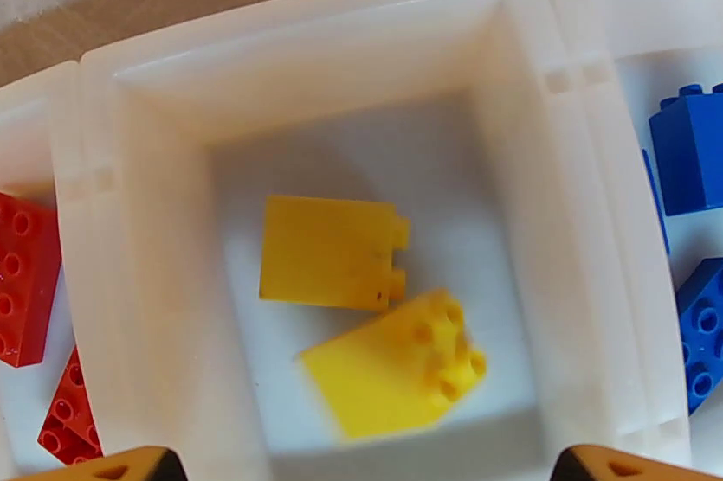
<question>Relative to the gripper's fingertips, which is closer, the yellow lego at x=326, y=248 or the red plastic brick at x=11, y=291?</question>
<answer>the yellow lego</answer>
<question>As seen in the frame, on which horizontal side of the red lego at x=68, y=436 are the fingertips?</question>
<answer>right</answer>
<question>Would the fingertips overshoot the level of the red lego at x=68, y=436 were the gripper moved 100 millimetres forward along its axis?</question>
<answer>yes</answer>
